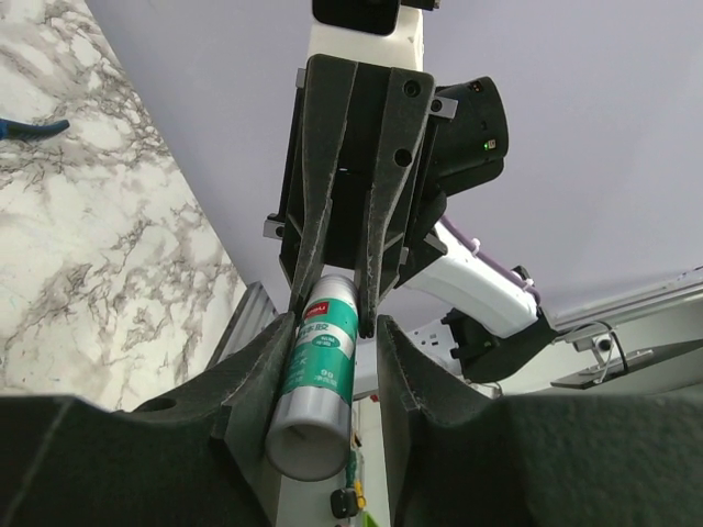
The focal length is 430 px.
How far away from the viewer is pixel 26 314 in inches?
14.91

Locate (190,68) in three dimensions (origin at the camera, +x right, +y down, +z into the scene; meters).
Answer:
(-0.262, -0.318, 0.678)

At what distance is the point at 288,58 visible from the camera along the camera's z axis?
0.667m

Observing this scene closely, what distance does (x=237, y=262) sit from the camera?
0.839 meters

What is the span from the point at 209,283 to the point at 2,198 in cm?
32.9

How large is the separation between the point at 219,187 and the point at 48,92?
304 mm

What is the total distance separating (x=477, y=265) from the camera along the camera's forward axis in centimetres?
41.0

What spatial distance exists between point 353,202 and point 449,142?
0.340 feet

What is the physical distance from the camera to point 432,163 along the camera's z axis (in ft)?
0.953

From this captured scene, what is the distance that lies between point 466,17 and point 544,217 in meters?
0.360

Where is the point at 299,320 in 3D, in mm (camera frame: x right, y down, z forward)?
(-21, 19, 160)

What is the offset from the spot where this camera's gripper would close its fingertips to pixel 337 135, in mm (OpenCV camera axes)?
(-1, -77, 40)

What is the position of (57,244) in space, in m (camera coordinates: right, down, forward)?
(-0.304, -0.025, 0.435)

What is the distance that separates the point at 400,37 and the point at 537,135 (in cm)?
57.3

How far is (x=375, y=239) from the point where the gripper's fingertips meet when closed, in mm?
42

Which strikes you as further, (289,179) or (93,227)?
(93,227)

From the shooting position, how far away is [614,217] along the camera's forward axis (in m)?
0.764

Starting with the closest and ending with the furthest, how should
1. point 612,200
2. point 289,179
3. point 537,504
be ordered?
point 537,504 < point 289,179 < point 612,200

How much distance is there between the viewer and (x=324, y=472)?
101 mm

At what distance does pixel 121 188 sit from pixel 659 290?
943 millimetres

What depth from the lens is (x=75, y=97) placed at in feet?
1.742

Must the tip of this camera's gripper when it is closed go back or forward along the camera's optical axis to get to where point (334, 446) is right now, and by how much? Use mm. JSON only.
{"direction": "back", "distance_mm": 51}

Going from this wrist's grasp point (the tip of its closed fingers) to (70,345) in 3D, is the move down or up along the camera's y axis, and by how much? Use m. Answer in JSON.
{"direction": "down", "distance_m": 0.055}

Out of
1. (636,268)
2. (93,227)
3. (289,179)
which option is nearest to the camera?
(289,179)

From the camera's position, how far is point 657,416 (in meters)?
0.032

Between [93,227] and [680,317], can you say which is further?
[680,317]

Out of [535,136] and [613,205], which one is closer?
[535,136]
